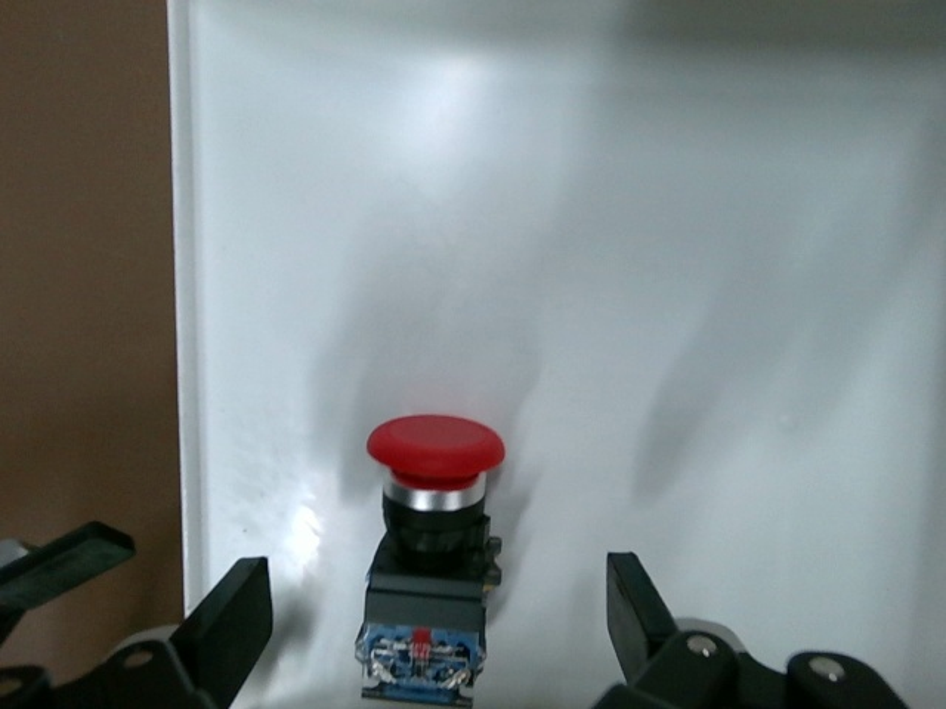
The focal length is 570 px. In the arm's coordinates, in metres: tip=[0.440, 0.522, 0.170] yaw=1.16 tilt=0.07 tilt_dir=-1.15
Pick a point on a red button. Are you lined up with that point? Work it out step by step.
Red button: pixel (432, 550)
Where the gripper would land: (443, 539)
Gap right in the picture ≈ -0.003 m
Gap up in the picture ≈ -0.003 m
Picture right, in the arm's axes = (cos(yaw), sin(yaw)) = (cos(1.16), sin(1.16)) = (0.399, 0.917)
Picture up, in the arm's axes = (-sin(yaw), cos(yaw)) = (-0.917, 0.399)
Move = gap right × picture right + gap up × picture up = -0.003 × (0.399, 0.917) + (-0.003) × (-0.917, 0.399) = (0.002, -0.004) m
Target = tip + move = (0.440, 0.522) + (0.002, -0.004) = (0.442, 0.518) m
Length of the move = √(0.002² + (-0.004)²) = 0.004 m
Lined up (within 0.02 m)? 0.004 < 0.02, so yes
